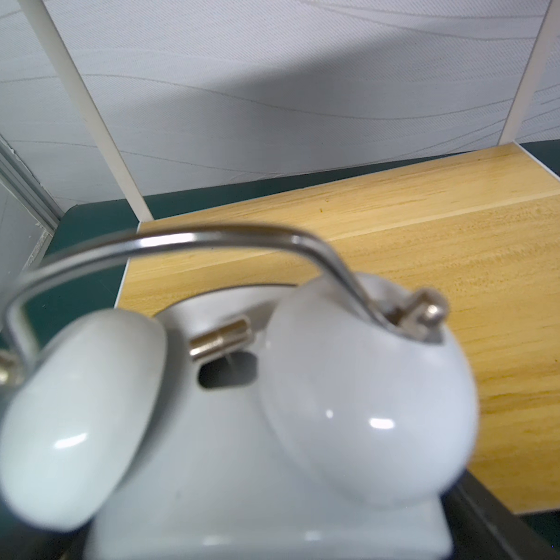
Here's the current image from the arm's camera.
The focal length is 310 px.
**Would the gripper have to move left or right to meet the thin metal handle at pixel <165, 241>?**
left

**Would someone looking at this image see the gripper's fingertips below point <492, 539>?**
no

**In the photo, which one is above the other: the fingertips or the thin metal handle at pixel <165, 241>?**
the thin metal handle at pixel <165, 241>

